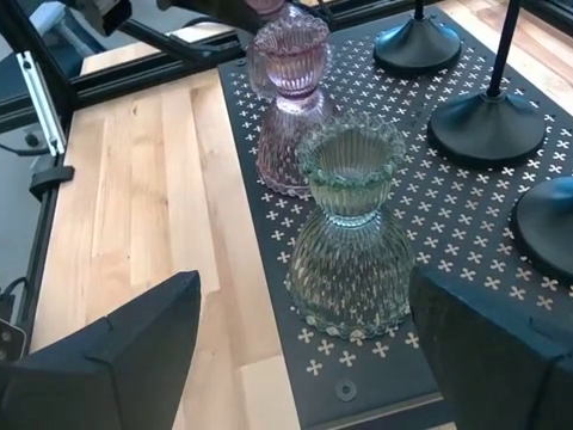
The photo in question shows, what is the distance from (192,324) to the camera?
3.67 inches

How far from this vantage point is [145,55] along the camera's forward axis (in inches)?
26.15

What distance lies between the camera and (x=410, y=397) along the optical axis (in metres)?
0.17

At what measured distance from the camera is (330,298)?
17.7 cm

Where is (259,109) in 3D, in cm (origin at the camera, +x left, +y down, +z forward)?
(2.2, -8.6, 31.6)

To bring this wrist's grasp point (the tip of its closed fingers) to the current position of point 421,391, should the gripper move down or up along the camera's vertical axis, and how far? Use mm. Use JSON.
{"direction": "down", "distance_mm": 58}

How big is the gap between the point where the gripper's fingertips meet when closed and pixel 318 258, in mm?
64

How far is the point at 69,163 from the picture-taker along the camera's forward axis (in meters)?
0.54

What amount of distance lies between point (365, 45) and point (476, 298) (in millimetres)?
319

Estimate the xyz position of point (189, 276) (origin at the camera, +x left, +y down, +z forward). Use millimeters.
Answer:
(25, 15, 96)

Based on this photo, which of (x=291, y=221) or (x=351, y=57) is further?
(x=351, y=57)

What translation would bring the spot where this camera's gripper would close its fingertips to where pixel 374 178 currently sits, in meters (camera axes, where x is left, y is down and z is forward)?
(-0.022, -0.031, 0.018)

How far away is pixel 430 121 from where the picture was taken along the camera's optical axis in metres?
0.27

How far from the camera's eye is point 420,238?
0.22 m

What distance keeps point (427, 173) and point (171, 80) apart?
51.9 cm

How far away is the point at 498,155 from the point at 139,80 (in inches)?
22.39

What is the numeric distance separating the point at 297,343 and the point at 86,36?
6.539ft

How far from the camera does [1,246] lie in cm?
156.8

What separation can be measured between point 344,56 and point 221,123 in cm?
24.2

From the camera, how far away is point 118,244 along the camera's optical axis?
1.412 feet

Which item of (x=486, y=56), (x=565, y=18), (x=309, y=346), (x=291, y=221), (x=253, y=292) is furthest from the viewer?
(x=565, y=18)

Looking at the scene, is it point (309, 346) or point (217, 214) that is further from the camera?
point (217, 214)

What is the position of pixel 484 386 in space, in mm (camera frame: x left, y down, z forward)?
(-39, 34, 77)

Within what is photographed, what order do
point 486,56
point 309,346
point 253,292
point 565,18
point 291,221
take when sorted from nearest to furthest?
point 309,346 < point 291,221 < point 486,56 < point 253,292 < point 565,18

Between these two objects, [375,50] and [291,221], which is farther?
[375,50]

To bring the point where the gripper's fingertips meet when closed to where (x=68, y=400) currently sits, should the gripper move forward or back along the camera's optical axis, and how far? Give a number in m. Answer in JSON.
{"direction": "back", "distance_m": 0.065}

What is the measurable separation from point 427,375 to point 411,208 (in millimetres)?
97
